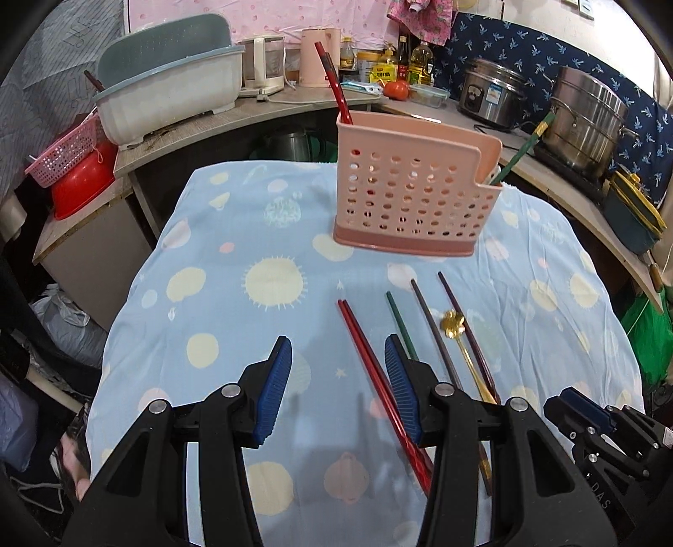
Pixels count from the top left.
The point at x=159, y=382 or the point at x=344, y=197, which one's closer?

The point at x=159, y=382

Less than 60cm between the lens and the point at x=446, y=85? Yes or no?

No

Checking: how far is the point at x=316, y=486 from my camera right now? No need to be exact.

About 15cm

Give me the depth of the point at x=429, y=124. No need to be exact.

About 24cm

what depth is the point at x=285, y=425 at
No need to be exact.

About 18cm

